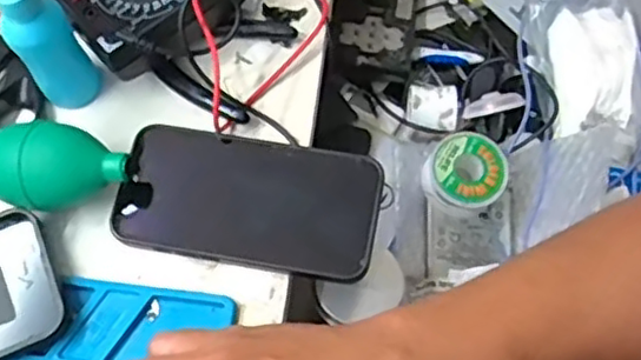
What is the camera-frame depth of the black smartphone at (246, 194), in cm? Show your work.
Edge pixels: (120, 183), (377, 227)
True span parallel to the image plane ≈ 15.0 cm
Span in pixels = sqrt((377 - 120)^2 + (227 - 183)^2) = 261 px
Focal length ≈ 740 px
Distance = focal length * true span / span in pixels = 740 * 15.0 / 261 = 42.5 cm
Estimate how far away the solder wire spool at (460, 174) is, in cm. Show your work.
Edge pixels: (422, 173), (509, 173)
True span parallel to the image plane ≈ 6.1 cm
Span in pixels = 509 - 422 = 87 px
Distance = focal length * true span / span in pixels = 740 * 6.1 / 87 = 51.9 cm
